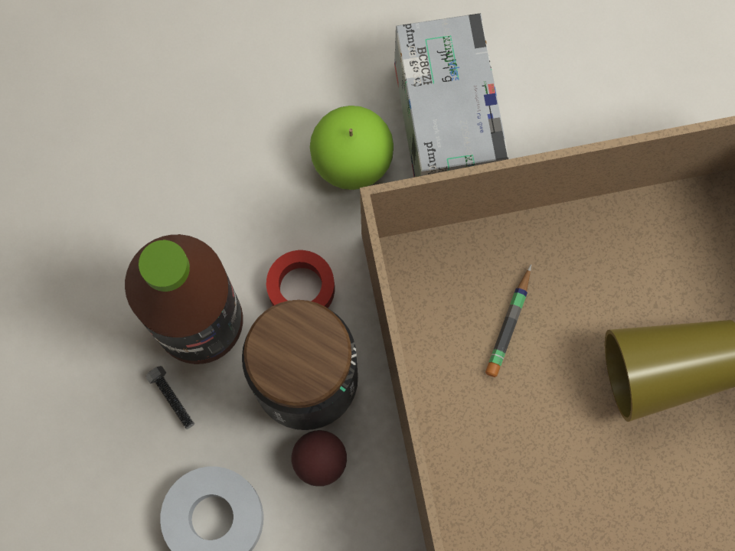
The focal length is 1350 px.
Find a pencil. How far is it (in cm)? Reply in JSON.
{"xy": [508, 326], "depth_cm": 99.3}
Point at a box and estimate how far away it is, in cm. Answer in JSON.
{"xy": [448, 95], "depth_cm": 96.7}
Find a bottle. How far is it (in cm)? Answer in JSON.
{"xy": [184, 298], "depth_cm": 86.1}
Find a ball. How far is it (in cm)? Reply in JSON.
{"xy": [318, 458], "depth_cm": 94.3}
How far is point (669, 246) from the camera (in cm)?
101.5
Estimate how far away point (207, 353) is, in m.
0.968
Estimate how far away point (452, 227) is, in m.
1.020
